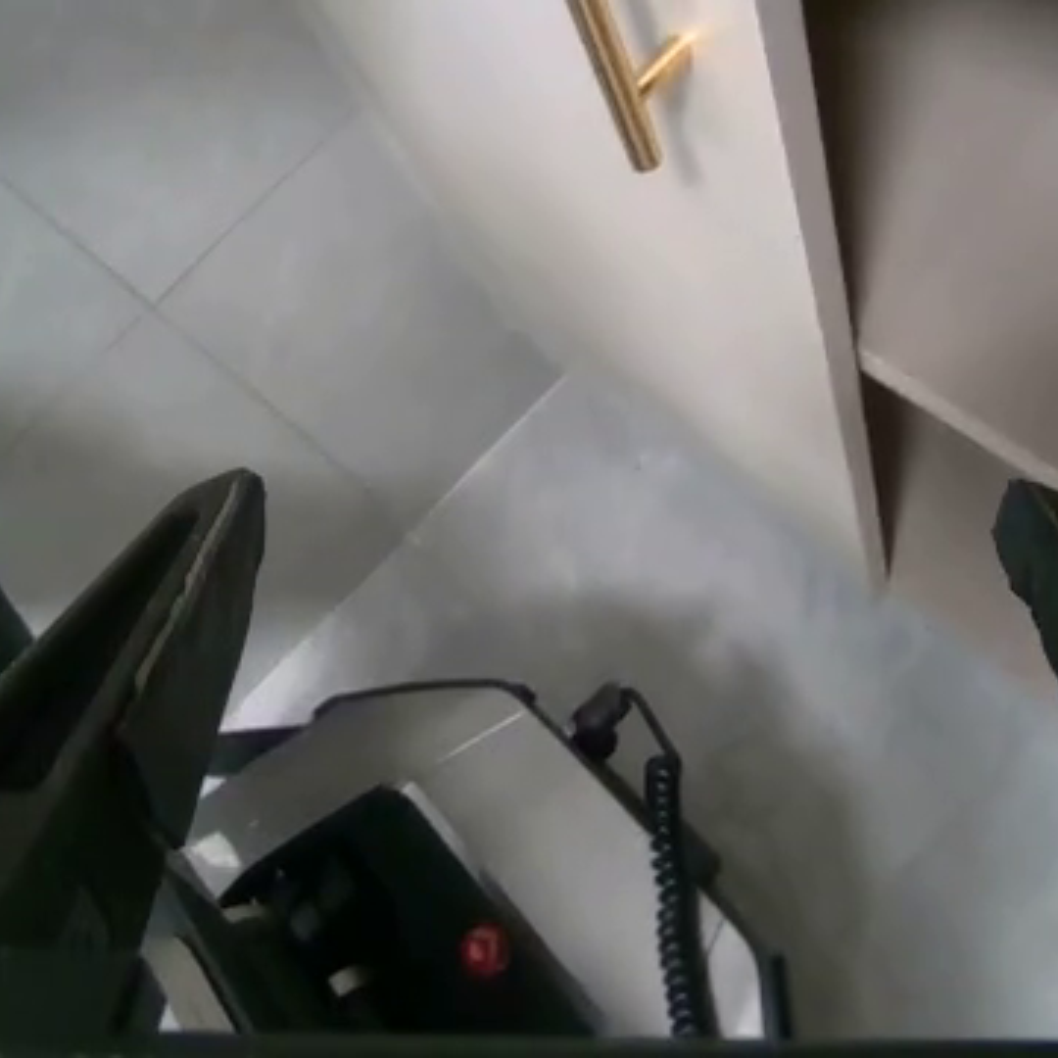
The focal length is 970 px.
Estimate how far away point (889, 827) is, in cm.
71.8
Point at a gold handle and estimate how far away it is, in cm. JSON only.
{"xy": [627, 86], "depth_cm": 33.5}
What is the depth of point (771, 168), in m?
0.35
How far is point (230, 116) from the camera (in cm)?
63.7
